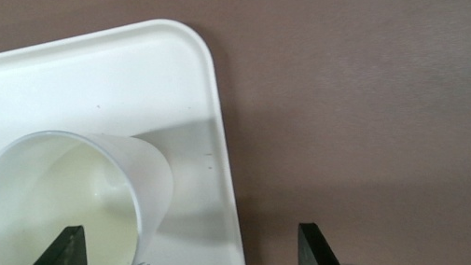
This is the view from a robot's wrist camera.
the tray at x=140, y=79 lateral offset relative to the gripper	left: 3.6 centimeters
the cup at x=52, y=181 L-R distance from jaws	left: 8.2 centimeters
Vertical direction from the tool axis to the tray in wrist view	up
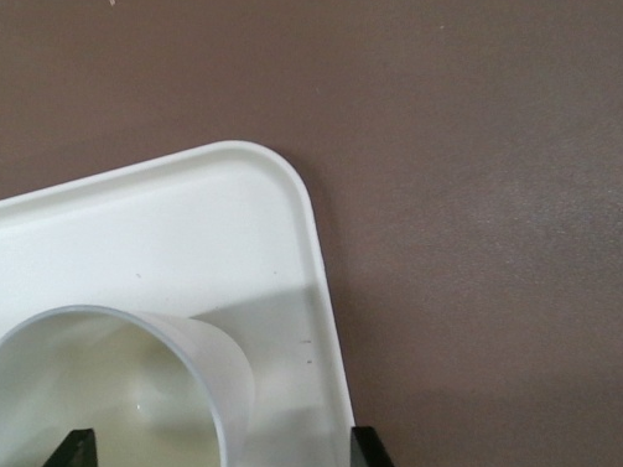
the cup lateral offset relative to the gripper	left: 2.9 centimeters
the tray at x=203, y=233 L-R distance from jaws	left: 1.0 centimeters
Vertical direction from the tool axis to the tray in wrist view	up
